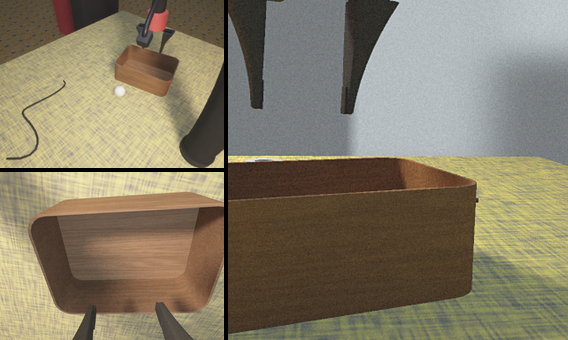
Q: Distance, pixel x=38, y=267 to the bin at pixel x=131, y=252 in inches? Digits only.
A: 7.0
Q: what is the distance from camera to the bin at pixel x=131, y=252 minus the distance to pixel x=96, y=200
(Unit: inches) Digits only.
A: 2.5
Q: How much distance separates the camera from pixel x=107, y=337 in inches? Digits only.
A: 15.2
Q: Please tell me the depth of pixel x=11, y=276 as seen from the camera. (Unit: inches) Digits only.
A: 11.6
Q: Judging from the image, how far is pixel x=106, y=196 from pixel x=107, y=337 in inches? Digits only.
A: 13.7
Q: From this vantage point, how far off is pixel x=119, y=326 in inches? Digits only.
A: 14.2
Q: Please tell me the depth of pixel x=179, y=227 as seen from the camera. (Unit: inches) Digits only.
A: 8.9
Q: If you stretched a string from pixel x=179, y=227 straight to pixel x=11, y=276, how long would it be in inches? Digits only.
A: 12.6
